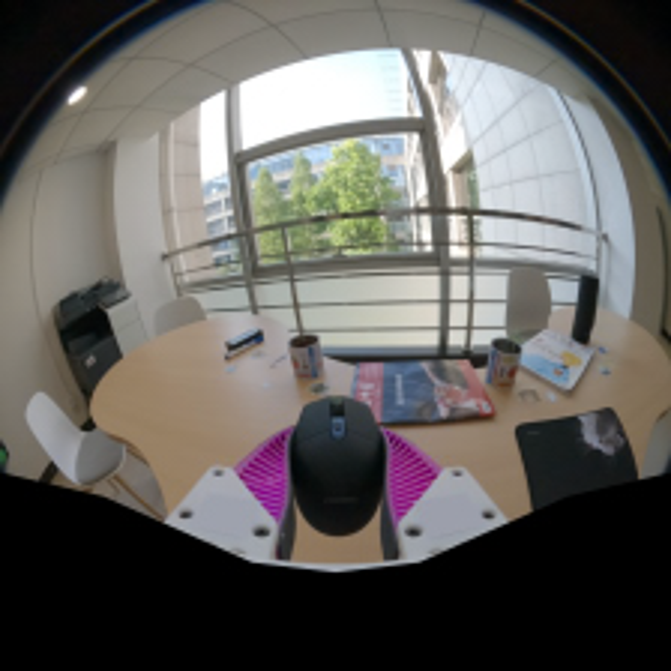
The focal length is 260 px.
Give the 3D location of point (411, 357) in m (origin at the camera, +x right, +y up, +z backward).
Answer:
(0.554, -0.170, -1.856)

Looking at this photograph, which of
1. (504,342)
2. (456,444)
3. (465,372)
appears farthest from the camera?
(465,372)

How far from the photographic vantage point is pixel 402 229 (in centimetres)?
167.1

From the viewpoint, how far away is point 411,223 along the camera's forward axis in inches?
64.55

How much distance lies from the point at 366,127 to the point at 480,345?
1831 mm

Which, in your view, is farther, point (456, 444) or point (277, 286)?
point (277, 286)

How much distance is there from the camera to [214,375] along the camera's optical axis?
26.14 inches

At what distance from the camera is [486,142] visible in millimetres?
1305

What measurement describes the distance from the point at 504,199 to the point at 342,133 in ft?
4.171

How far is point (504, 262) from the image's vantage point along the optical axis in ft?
5.079

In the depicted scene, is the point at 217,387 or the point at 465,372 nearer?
the point at 465,372

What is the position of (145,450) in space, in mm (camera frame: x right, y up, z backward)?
(-398, -243, -392)

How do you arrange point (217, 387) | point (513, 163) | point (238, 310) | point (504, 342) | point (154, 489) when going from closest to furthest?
1. point (504, 342)
2. point (217, 387)
3. point (154, 489)
4. point (513, 163)
5. point (238, 310)

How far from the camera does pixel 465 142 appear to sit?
4.427ft

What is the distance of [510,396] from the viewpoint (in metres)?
0.428

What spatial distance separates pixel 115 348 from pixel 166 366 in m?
1.050

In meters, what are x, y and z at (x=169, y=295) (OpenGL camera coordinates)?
(-1.675, 0.398, -2.228)

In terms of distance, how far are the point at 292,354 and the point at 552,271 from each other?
80.77 inches

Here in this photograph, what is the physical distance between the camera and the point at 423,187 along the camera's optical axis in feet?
5.036

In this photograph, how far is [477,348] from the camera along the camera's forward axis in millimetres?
1780

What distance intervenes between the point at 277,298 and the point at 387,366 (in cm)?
166.6

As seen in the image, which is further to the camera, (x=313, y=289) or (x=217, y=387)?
(x=313, y=289)

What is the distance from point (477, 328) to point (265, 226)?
1759 mm
